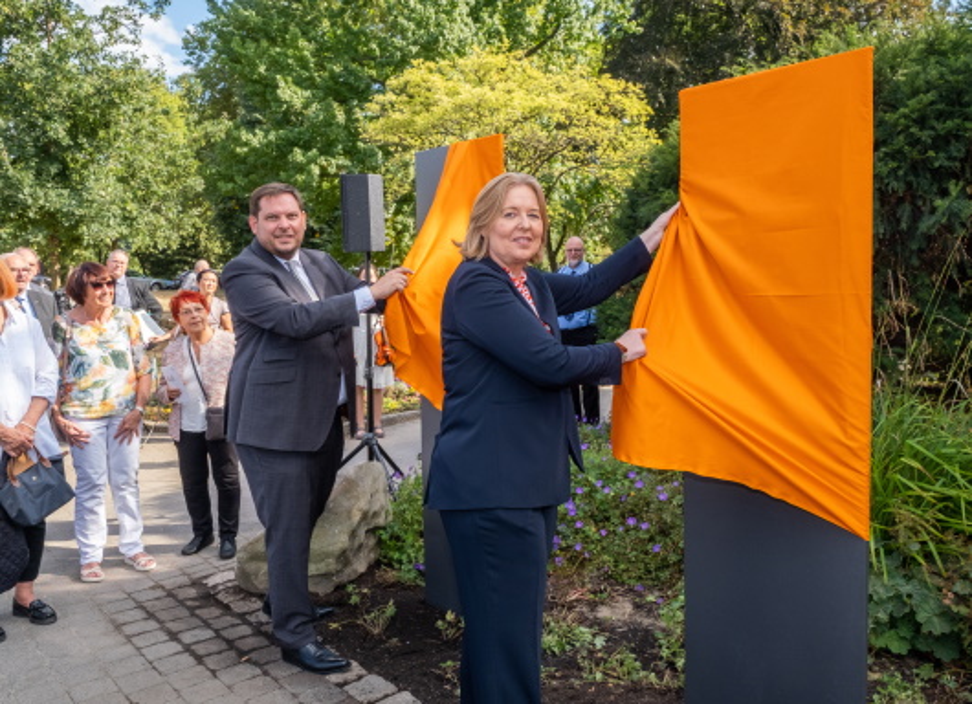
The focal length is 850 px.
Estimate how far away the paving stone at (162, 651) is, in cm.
442.6
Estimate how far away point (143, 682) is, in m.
4.074
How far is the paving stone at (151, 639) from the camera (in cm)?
458.6
